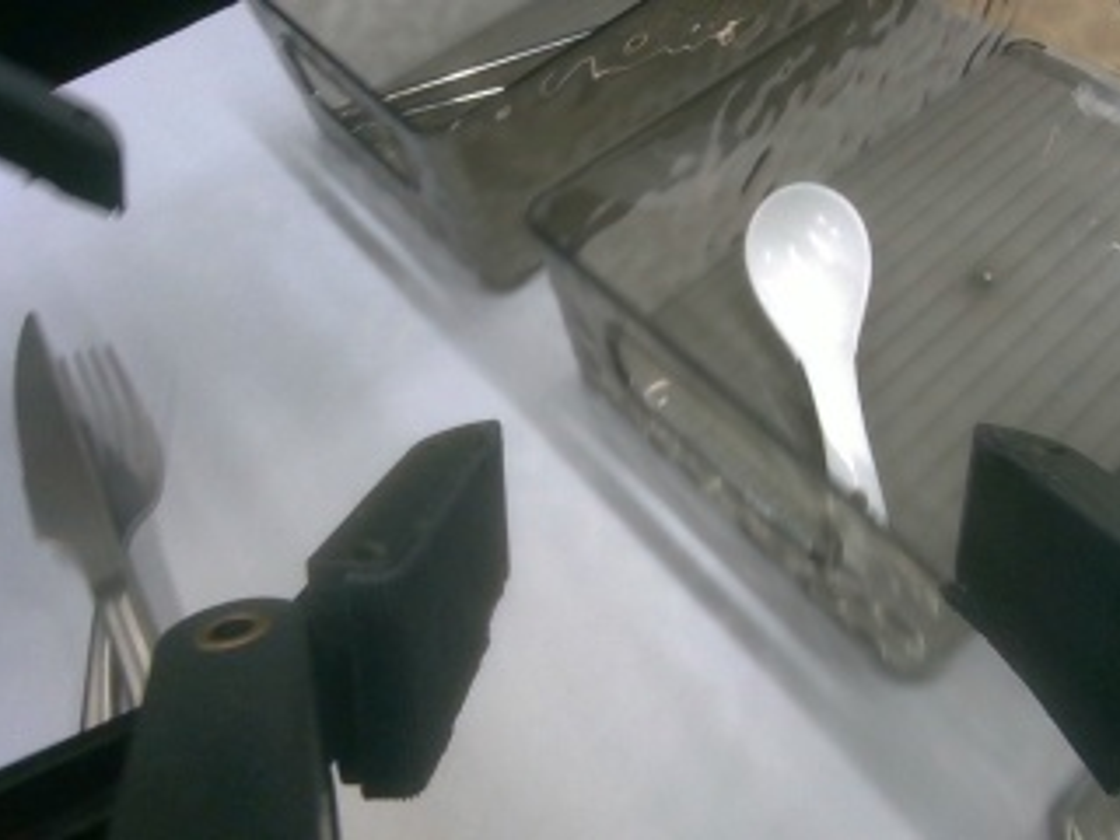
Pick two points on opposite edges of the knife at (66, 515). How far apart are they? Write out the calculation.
Actual size: about 2.3 cm
Edge pixels: (35, 527), (107, 500)
Size in the image = sqrt((107 - 35)^2 + (527 - 500)^2) = 77 px
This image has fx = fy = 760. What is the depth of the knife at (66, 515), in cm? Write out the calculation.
Depth = focal length * actual size / size in the image = 760 * 2.3 / 77 = 22.7 cm
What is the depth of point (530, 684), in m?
0.22
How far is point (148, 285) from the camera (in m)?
0.31
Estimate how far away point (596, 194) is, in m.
0.22
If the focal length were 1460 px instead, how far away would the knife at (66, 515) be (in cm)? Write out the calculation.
Depth = focal length * actual size / size in the image = 1460 * 2.3 / 77 = 43.6 cm
